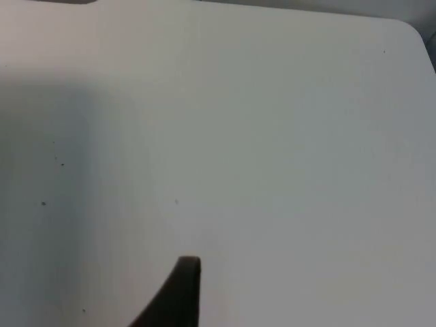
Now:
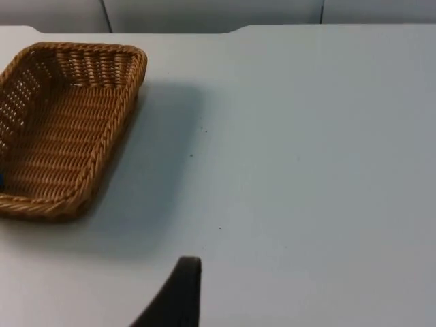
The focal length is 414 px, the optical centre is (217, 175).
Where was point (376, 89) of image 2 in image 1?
[254, 103]
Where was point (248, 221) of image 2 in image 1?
[114, 299]
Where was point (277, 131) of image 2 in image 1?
[146, 164]
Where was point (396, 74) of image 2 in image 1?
[275, 82]
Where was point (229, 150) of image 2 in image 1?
[88, 196]
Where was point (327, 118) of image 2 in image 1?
[202, 145]
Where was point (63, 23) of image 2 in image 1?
out of view
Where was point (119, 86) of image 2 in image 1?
out of view
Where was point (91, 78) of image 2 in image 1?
out of view
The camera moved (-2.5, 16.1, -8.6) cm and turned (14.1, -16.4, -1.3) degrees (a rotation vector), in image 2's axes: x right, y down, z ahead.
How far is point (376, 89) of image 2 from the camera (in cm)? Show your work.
Match in image 1: (254, 103)
Lens distortion: small
Without the rotation = (254, 103) rotated by (-14.1, 16.4, 1.3) degrees = (380, 207)
Parallax in y = 207 − 89 = 118 px
Pixels from centre = 207 − 175 = 32 px
Depth = (focal length × move down − pixels from centre × move ahead) ÷ parallax = (414 × 16.1 − 32 × (-8.6)) ÷ 118 = (6665.4 − (-275.2)) ÷ 118 = 6940.6 ÷ 118 = 58.8 cm
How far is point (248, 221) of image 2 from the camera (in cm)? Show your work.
Match in image 1: (114, 299)
Lens distortion: small
Without the rotation = (114, 299) rotated by (-14.1, 16.4, 1.3) degrees = (226, 414)
Parallax in y = 414 − 221 = 193 px
Pixels from centre = 414 − 175 = 239 px
Depth = (focal length × move down − pixels from centre × move ahead) ÷ parallax = (414 × 16.1 − 239 × (-8.6)) ÷ 193 = (6665.4 − (-2055.4)) ÷ 193 = 8720.8 ÷ 193 = 45.2 cm
